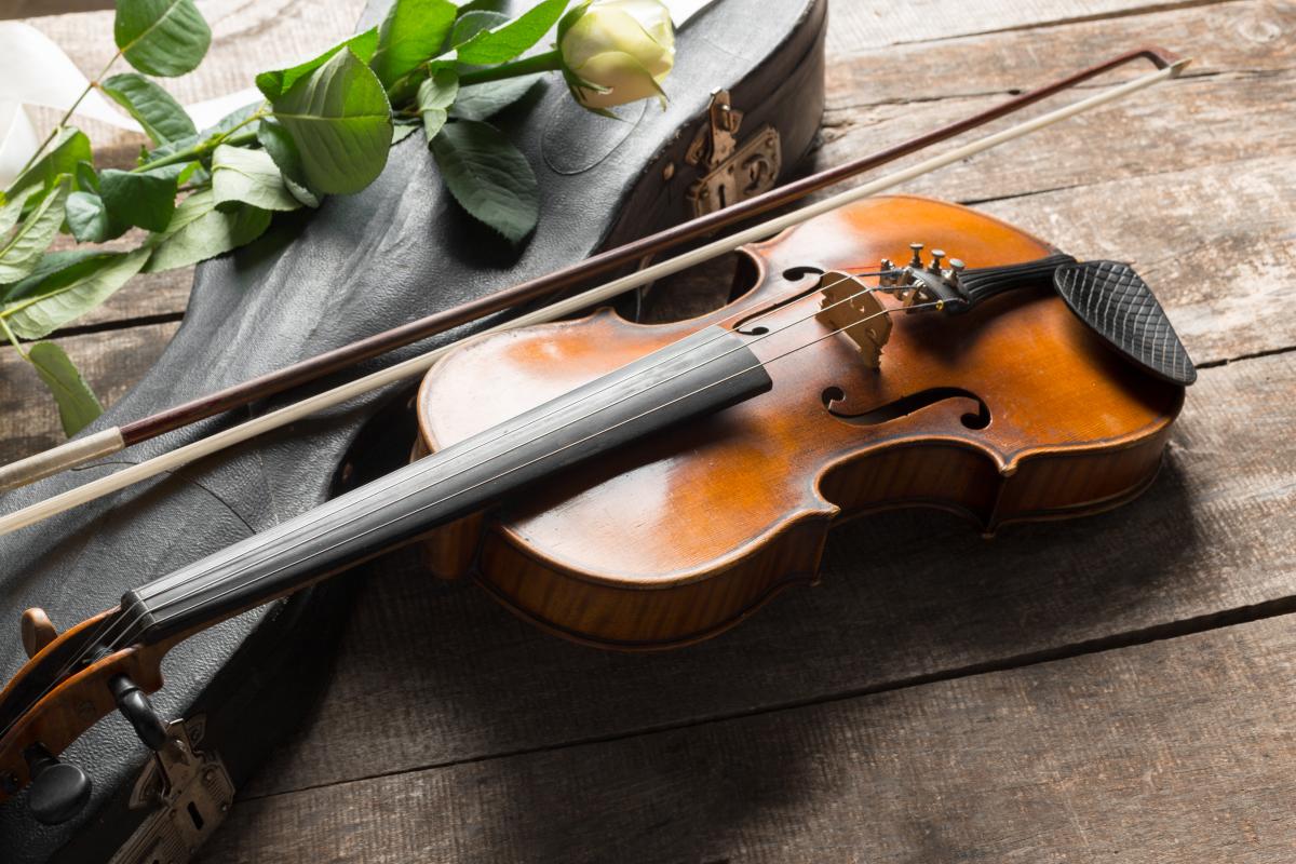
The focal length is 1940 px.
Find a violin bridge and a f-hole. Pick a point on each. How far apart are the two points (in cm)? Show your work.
Violin bridge: at (854, 313), depth ≈ 80.3 cm
F-hole: at (908, 407), depth ≈ 79.5 cm
Gap in the image plane ≈ 4.4 cm
Depth gap = 80.3 − 79.5 = 0.8 cm
Straight-line distance = √(gap in the image plane² + depth gap²) = √(4.4² + 0.8²) = 4.5 cm
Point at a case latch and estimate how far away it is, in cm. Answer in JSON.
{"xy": [731, 160], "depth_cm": 92.0}
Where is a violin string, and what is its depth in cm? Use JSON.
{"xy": [529, 462], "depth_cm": 72.7}
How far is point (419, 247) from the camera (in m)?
0.834
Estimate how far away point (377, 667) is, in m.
0.794
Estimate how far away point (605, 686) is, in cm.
79.5
